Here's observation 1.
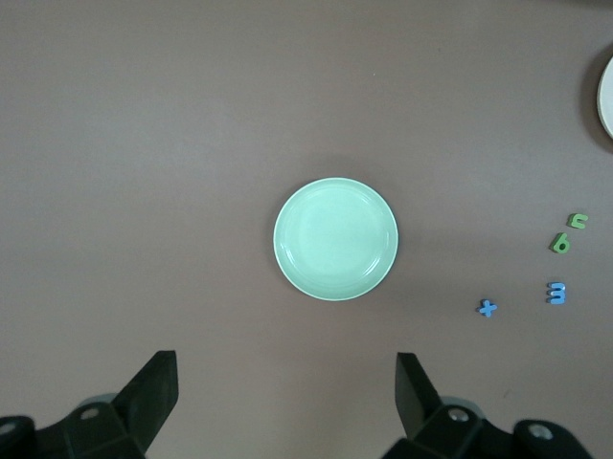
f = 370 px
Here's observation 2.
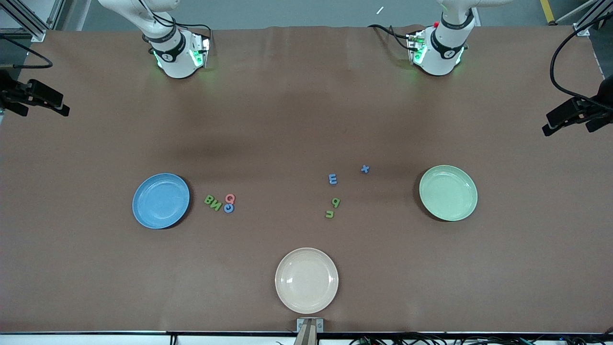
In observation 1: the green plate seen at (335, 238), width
0.201 m
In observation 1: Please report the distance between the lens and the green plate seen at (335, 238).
0.618 m
